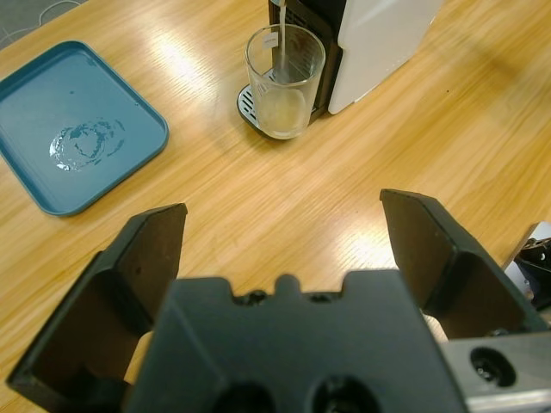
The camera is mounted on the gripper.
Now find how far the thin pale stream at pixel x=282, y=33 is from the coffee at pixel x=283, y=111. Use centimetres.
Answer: 6.9 cm
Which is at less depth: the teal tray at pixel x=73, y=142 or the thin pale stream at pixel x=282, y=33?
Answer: the thin pale stream
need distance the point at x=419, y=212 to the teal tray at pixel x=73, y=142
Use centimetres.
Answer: 39.0 cm
